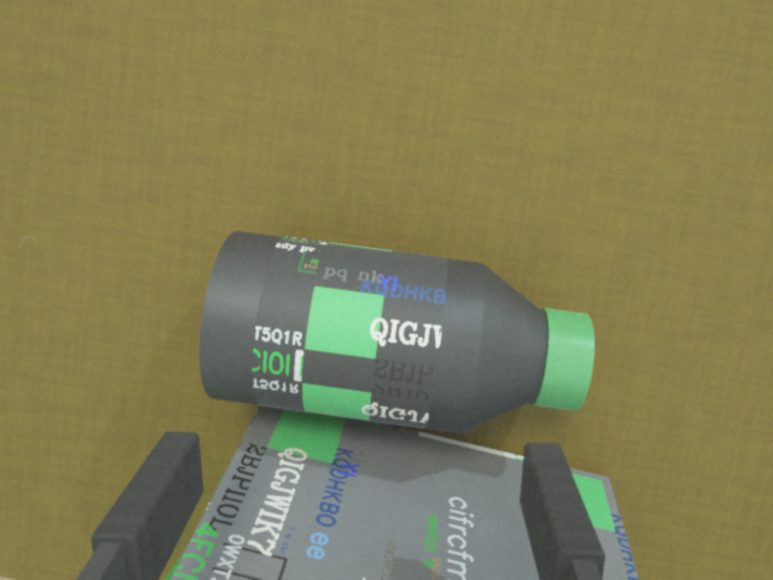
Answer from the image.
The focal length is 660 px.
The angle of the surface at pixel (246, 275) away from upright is 53°.
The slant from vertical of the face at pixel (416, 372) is 84°.
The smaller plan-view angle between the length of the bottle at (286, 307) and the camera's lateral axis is 7°.
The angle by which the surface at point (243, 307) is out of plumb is 74°.
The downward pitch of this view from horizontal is 81°.
